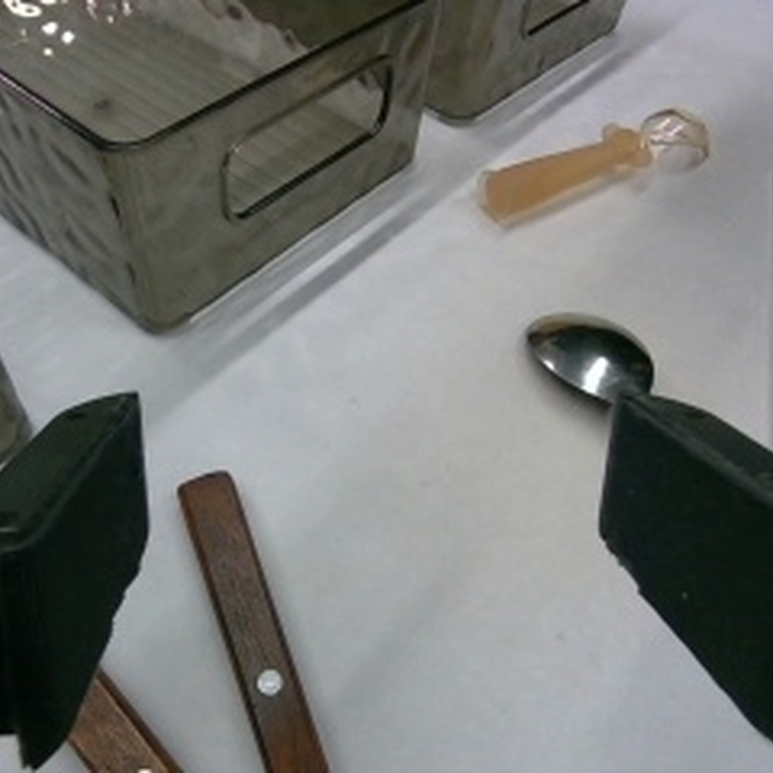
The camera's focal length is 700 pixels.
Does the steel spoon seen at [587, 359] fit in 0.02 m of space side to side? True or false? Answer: False
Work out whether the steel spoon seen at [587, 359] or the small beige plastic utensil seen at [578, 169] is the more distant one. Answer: small beige plastic utensil
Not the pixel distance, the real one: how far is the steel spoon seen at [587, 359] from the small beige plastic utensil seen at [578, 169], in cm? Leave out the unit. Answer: 10.1
